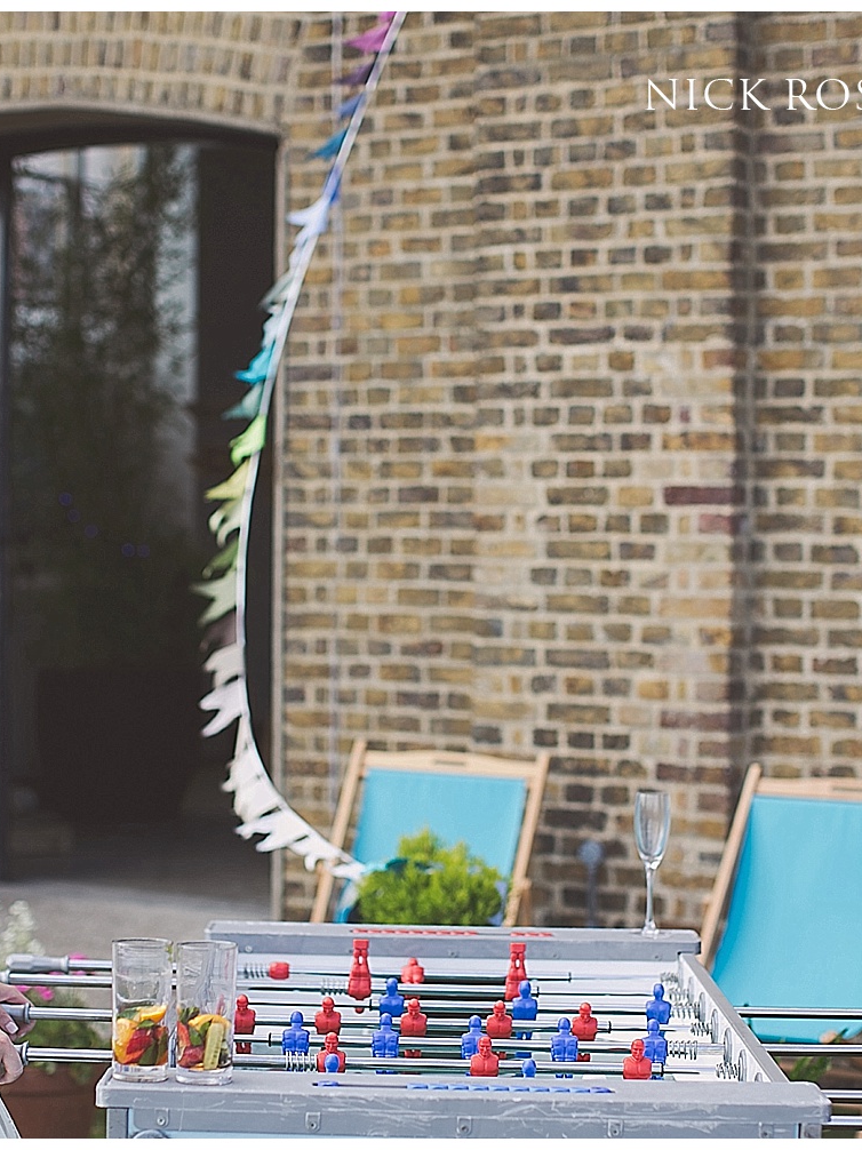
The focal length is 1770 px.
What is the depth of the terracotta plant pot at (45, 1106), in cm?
393.6
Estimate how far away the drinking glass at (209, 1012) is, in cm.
232.0
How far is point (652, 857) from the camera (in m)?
3.35
